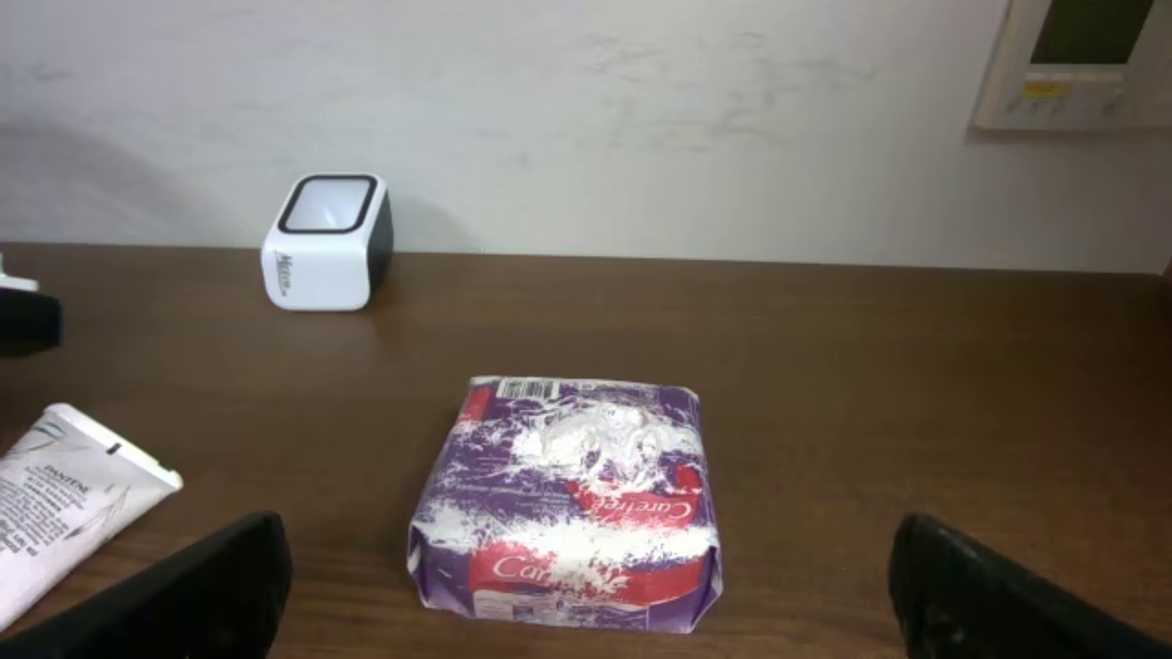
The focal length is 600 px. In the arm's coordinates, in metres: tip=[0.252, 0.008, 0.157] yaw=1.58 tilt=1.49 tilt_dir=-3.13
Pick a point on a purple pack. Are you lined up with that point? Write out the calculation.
Purple pack: pixel (563, 531)
Going straight down, the gripper lands: below the image
Gap right in the image ≈ -0.007 m
Gap up in the image ≈ 0.104 m
Image right, in the arm's axes = (cos(yaw), sin(yaw)) = (cos(1.58), sin(1.58)) = (-0.009, 1.000)
Image up, in the arm's axes = (-sin(yaw), cos(yaw)) = (-1.000, -0.009)
Move = gap right × image right + gap up × image up = -0.007 × (-0.009, 1.000) + 0.104 × (-1.000, -0.009) = (-0.104, -0.008) m
Target = tip + move = (0.252, 0.008) + (-0.104, -0.008) = (0.148, 0.000) m
Length of the move = √((-0.104)² + (-0.008)²) = 0.104 m
Lined up (within 0.02 m)? 0.104 ≥ 0.02, so no
